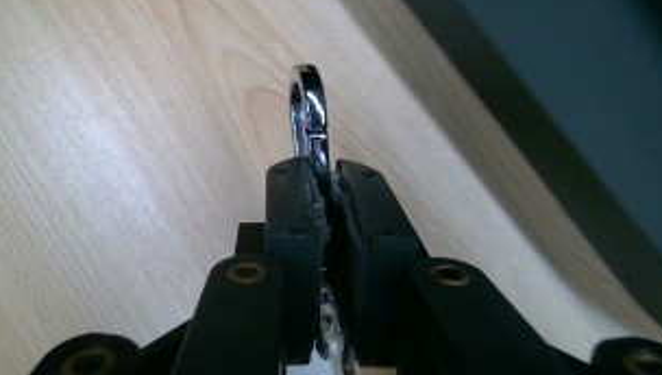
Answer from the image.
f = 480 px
<question>Measure the surface at column 79, row 288 to the shiny metal clasp at column 308, row 105, straight line. Answer in centimetres.</question>
<answer>10.2 cm</answer>
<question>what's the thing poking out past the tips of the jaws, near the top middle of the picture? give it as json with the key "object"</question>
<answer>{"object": "shiny metal clasp"}</answer>
<question>How far off is the surface at column 645, row 33 from whoever took this picture, in centimetres?</question>
<answer>15.4 cm</answer>
<question>Give the depth of the shiny metal clasp at column 308, row 105 relative to the camera. Answer in centimetres.</question>
<answer>9.6 cm</answer>
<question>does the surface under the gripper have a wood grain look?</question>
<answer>yes, it does</answer>
<question>Please determine how far apart the surface at column 79, row 51 and the surface at column 351, row 35 are. Answer in centimetres.</question>
<answer>8.9 cm</answer>
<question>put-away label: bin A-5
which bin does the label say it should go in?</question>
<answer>the label says it should go in bin A-5.</answer>
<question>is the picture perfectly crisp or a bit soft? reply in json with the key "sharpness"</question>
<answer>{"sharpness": "a bit soft"}</answer>
